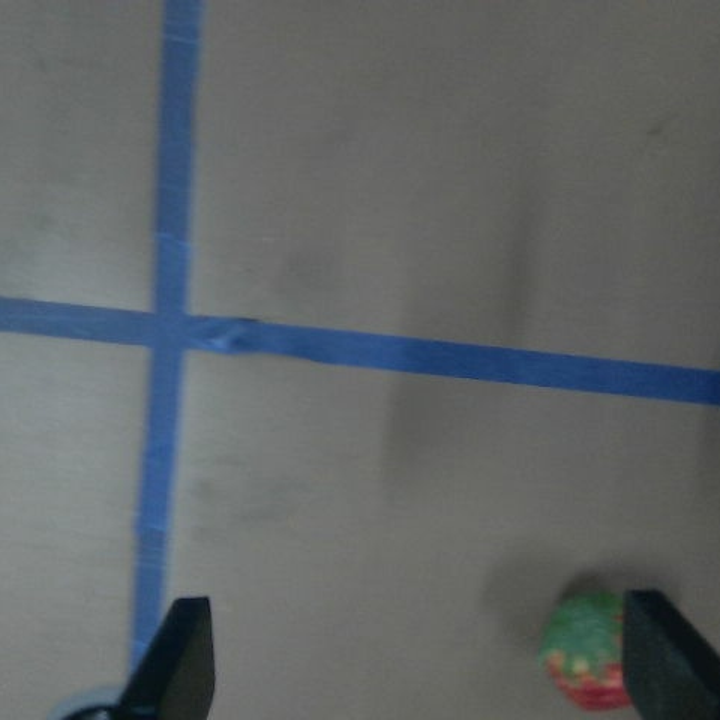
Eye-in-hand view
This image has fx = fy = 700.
Q1. How far do the fingertips need to slide left or right to match up with the strawberry? Tell me briefly.
A1. 4.9cm to the right to line up with the strawberry.

Q2. How far past the fingertips, in the pointing direction, is the strawberry? Tell me briefly.
A2. 3.1cm in the pointing direction.

Q3. In the eye-in-hand camera, how far vertically is the strawberry from the gripper's approach line? Tell me briefly.
A3. About 2.7cm down.

